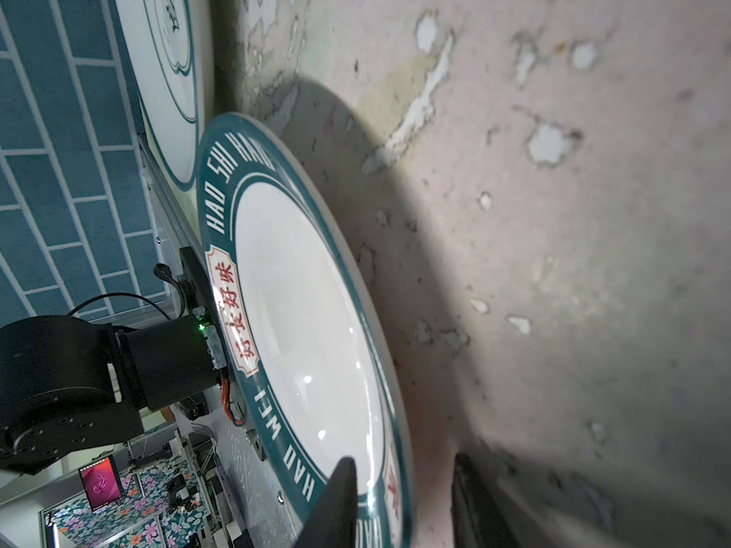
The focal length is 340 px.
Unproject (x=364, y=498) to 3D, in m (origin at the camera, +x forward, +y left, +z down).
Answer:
(0.134, 0.000, 0.082)

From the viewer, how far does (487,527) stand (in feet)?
0.220

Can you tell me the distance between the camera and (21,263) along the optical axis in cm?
47.6

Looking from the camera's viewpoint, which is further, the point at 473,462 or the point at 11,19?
the point at 11,19

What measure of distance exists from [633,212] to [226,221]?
0.170m

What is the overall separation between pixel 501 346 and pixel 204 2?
6.13 inches

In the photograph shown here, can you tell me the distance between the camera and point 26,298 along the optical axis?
50.7cm

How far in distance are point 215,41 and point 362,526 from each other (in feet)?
0.679

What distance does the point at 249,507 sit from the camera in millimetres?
502

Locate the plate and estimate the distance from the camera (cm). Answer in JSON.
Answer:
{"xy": [304, 330], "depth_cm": 15.7}

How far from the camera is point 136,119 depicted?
1.445ft

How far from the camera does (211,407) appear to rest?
1.757ft

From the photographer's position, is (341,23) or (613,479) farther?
(341,23)

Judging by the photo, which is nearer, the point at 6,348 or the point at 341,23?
the point at 341,23

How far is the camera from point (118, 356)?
268 millimetres

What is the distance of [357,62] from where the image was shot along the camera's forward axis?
9.1cm

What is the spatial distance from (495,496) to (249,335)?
16.6 centimetres

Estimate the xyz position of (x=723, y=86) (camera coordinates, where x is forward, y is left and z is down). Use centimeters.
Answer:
(3.8, -4.4, -2.2)
